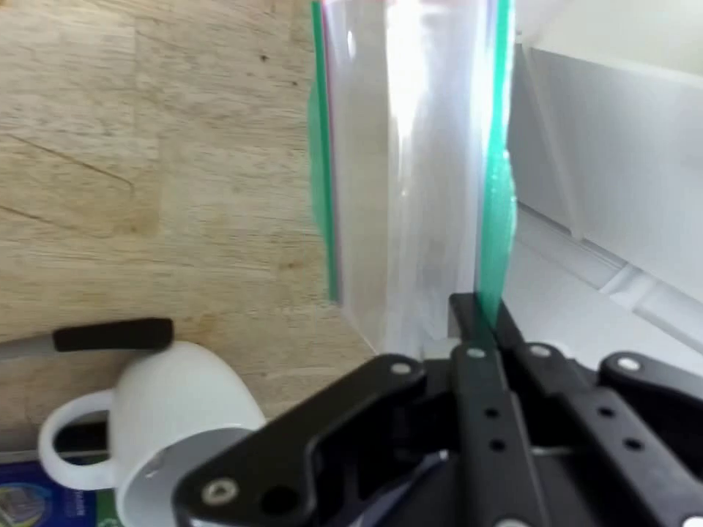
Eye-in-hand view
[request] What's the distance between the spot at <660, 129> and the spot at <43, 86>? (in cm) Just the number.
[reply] 45.3
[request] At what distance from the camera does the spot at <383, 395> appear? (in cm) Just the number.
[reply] 11.0
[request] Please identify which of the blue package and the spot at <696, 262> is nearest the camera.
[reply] blue package
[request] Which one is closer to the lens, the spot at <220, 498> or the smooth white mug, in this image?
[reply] spot at <220, 498>
